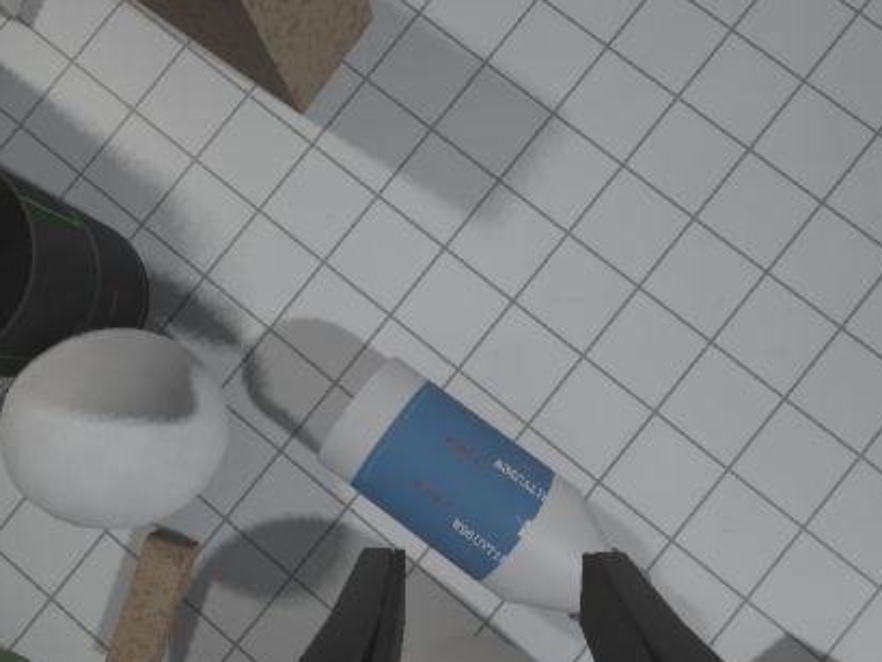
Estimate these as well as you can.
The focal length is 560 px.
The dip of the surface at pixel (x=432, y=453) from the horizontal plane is 12 degrees.
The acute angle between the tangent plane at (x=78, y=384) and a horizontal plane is 24 degrees.
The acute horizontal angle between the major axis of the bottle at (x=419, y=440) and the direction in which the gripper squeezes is 35 degrees.
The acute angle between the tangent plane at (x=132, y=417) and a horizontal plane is 36 degrees.
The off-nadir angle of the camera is 8 degrees.
